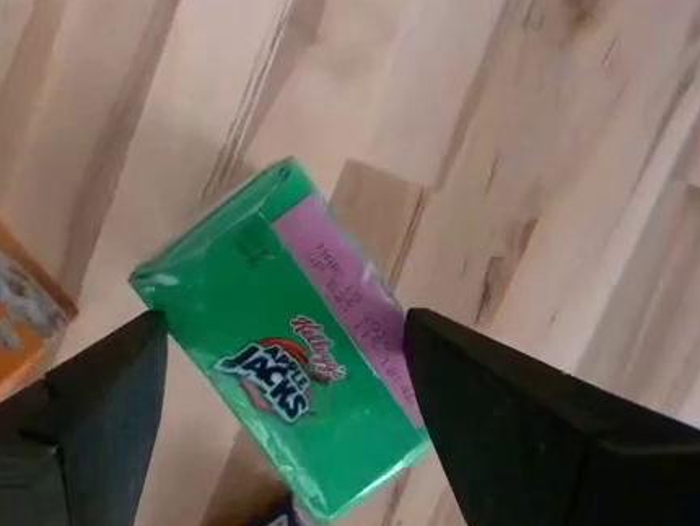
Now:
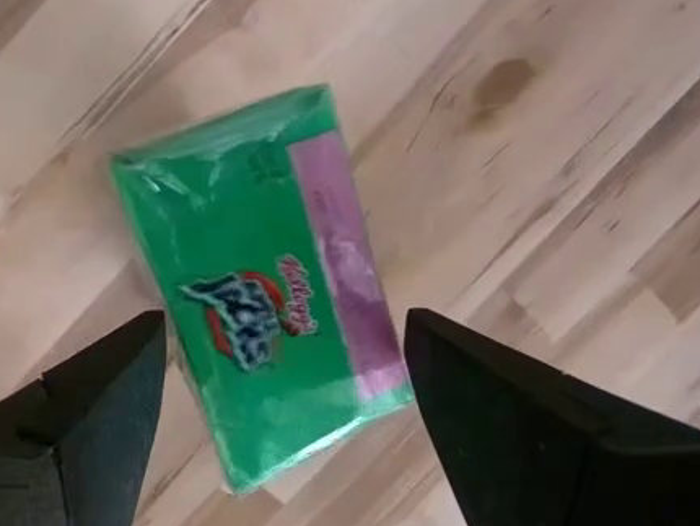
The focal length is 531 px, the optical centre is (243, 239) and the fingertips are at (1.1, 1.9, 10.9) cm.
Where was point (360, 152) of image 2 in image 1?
[468, 107]
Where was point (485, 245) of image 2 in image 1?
[634, 140]
